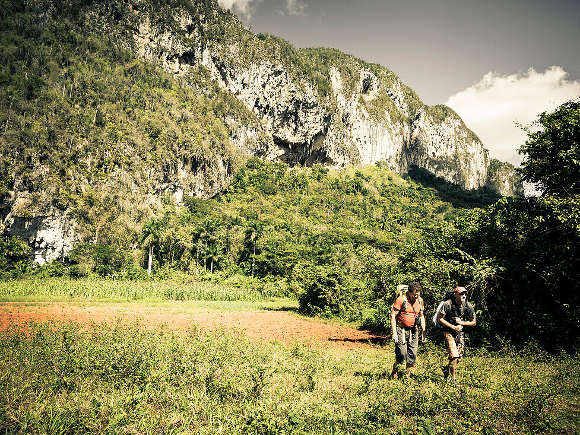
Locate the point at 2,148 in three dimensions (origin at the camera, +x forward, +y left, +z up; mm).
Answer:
(38184, 37151, 8968)

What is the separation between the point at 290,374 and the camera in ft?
16.2

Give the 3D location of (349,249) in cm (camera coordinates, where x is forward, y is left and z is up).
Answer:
(3407, -671, -361)

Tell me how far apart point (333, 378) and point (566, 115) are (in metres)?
8.32

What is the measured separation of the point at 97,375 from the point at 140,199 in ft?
182

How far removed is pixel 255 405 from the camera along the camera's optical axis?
12.4ft

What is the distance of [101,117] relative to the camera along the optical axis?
57273mm

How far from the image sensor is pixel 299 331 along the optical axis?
1153 cm

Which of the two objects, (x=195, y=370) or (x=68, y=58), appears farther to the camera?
(x=68, y=58)

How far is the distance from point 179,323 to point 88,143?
5077cm

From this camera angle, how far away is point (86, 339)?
20.9 ft

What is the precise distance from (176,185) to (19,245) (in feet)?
108

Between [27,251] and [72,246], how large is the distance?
15.4ft

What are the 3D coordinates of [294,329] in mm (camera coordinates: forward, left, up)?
(11944, -181, -4439)

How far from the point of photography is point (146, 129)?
6289cm

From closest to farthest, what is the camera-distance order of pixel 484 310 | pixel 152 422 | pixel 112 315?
1. pixel 152 422
2. pixel 484 310
3. pixel 112 315

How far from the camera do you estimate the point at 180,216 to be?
5688cm

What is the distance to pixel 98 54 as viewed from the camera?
72.0m

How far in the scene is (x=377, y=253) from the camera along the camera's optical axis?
1242 centimetres

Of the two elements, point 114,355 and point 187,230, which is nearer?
point 114,355

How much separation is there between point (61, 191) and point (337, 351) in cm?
4736

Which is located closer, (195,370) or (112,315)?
(195,370)

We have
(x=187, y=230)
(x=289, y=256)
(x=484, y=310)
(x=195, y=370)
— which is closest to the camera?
(x=195, y=370)
